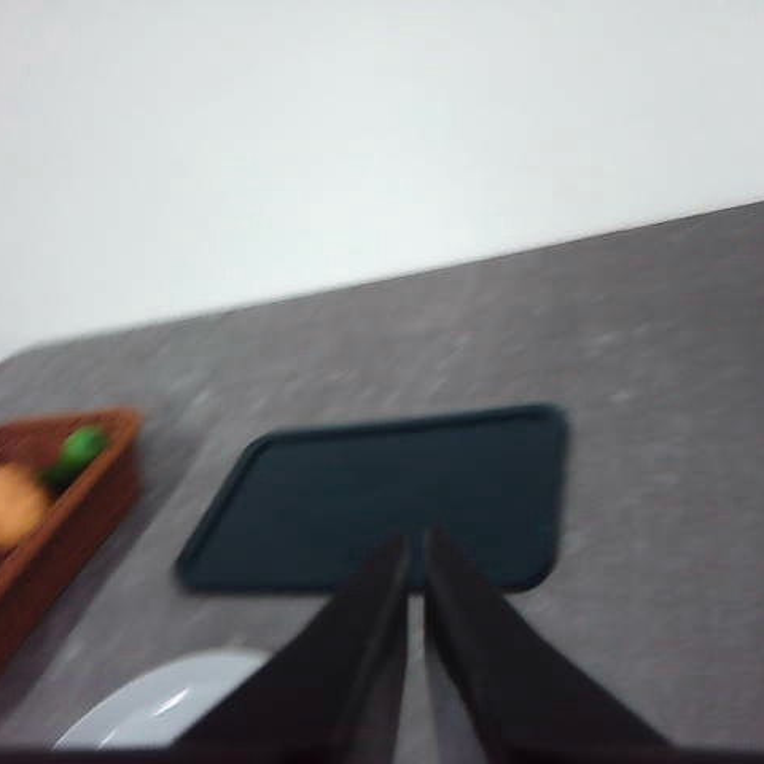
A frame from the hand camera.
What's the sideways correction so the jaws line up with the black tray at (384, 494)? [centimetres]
left by 1.9
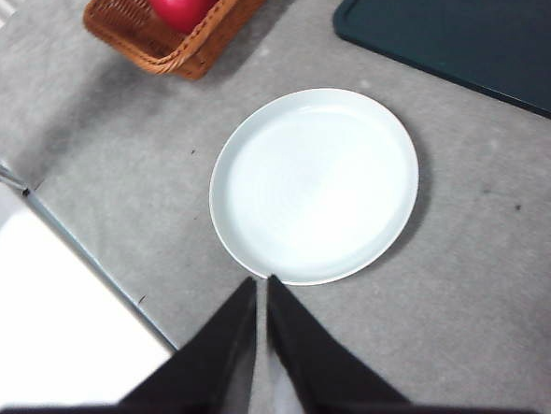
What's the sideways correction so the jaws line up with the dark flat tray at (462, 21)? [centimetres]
right by 18.5
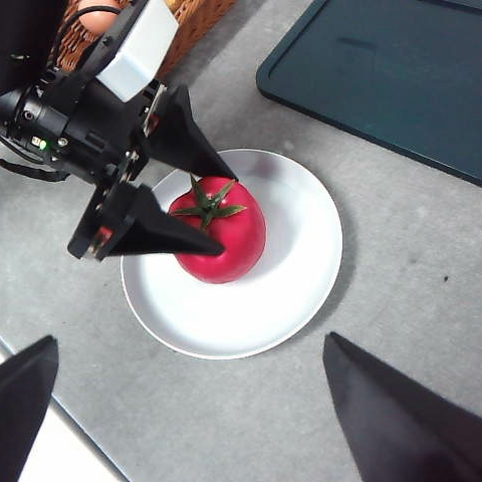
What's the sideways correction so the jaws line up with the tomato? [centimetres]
right by 3.1
